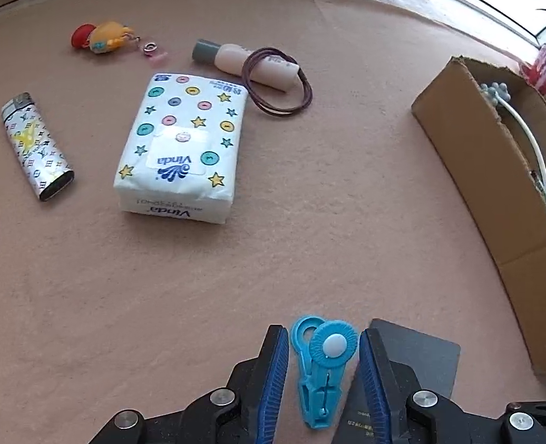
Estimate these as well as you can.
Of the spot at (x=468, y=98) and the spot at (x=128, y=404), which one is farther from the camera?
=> The spot at (x=468, y=98).
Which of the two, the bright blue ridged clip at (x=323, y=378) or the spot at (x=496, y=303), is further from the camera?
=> The spot at (x=496, y=303).
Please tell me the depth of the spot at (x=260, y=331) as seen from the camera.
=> 14.3 centimeters.
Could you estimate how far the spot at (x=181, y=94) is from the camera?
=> 15.1 centimeters.
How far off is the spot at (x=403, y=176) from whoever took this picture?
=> 20.9 centimeters.
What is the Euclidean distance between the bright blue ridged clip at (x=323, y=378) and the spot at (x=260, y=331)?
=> 3.7 centimeters.
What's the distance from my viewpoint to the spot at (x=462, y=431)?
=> 5.3 centimeters.
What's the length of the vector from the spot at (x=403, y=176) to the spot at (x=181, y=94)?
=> 15.2 centimeters.
